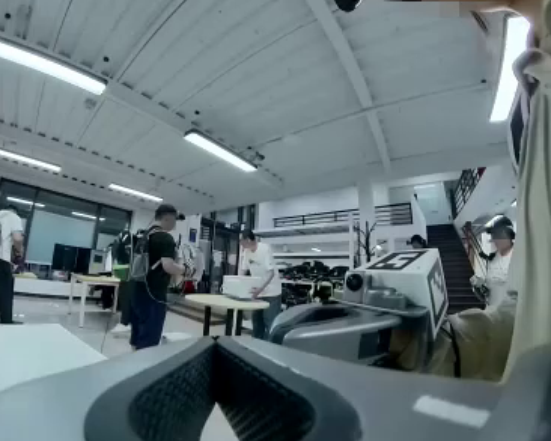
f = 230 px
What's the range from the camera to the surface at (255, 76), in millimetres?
Depth: 2117 millimetres.
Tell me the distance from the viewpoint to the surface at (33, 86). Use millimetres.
Approximately 1512 millimetres.
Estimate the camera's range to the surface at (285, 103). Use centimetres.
It's roughly 251.6 centimetres from the lens.
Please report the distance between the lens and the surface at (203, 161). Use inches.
It's about 147.2 inches away.
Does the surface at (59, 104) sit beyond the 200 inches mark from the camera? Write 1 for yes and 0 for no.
0
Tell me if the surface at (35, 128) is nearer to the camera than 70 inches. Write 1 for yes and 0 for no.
0
